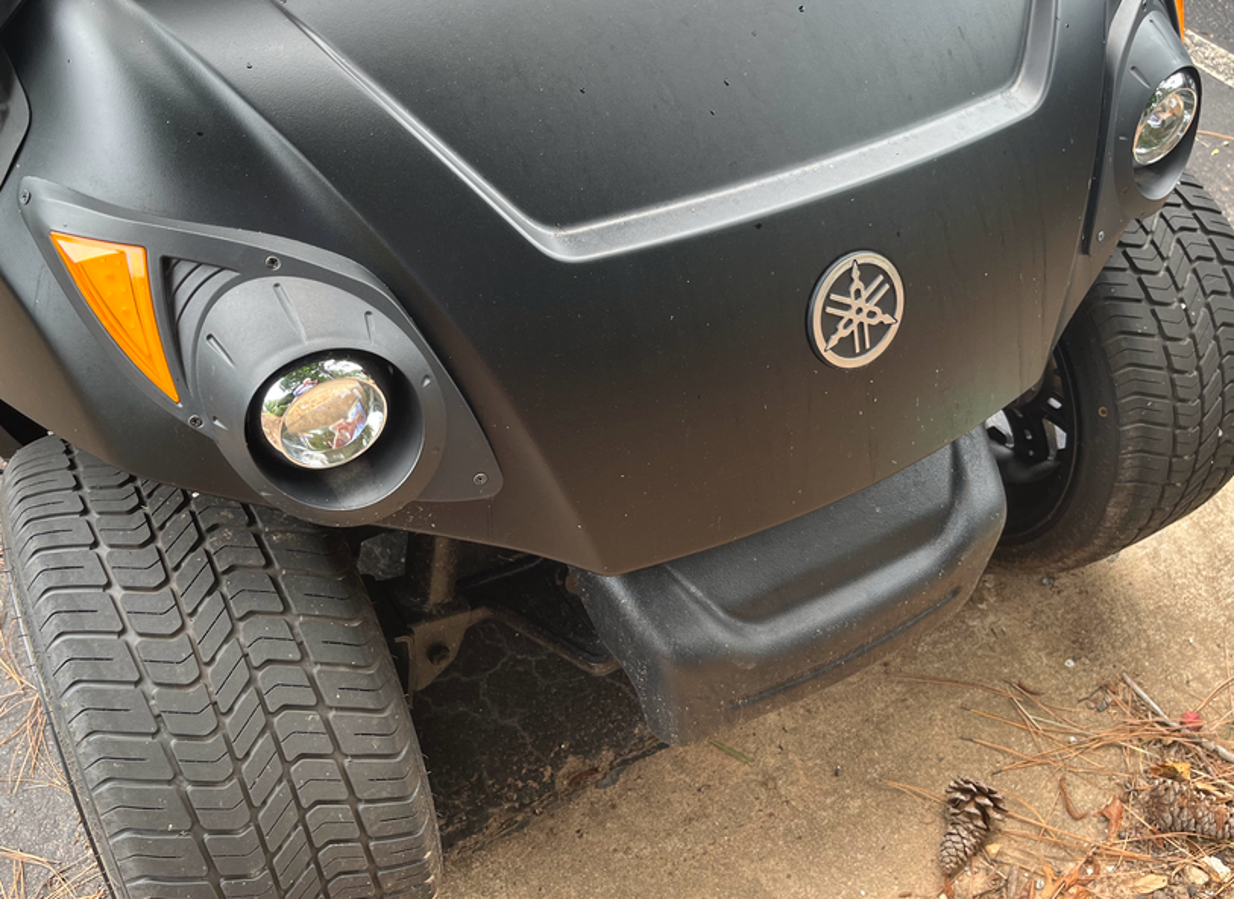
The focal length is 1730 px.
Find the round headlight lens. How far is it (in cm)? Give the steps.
Location: (324, 413)
Opposite edges: (261, 427), (384, 398)
Size in pixels = √((384 - 261)² + (427 - 398)²) = 126 px
True size ≈ 7.5 cm
Distance = focal length × true size / size in pixels = 1730 × 7.5 / 126 = 103.0 cm
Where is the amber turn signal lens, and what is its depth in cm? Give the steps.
Location: (120, 299)
Opposite edges: (82, 237), (178, 401)
Size in pixels = √((178 - 82)² + (401 - 237)²) = 190 px
True size ≈ 11.4 cm
Distance = focal length × true size / size in pixels = 1730 × 11.4 / 190 = 103.8 cm
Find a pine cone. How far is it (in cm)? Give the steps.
Location: (969, 822)
Opposite edges: (949, 875), (982, 784)
Size in pixels = √((982 - 949)² + (875 - 784)²) = 97 px
True size ≈ 8.7 cm
Distance = focal length × true size / size in pixels = 1730 × 8.7 / 97 = 155.2 cm
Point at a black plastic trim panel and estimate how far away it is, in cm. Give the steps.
Location: (802, 596)
Opposite edges: (629, 675), (1002, 501)
Size in pixels = √((1002 - 629)² + (675 - 501)²) = 412 px
True size ≈ 30.1 cm
Distance = focal length × true size / size in pixels = 1730 × 30.1 / 412 = 126.4 cm
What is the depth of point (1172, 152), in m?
1.297
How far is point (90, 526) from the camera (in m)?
1.153
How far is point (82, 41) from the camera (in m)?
1.048
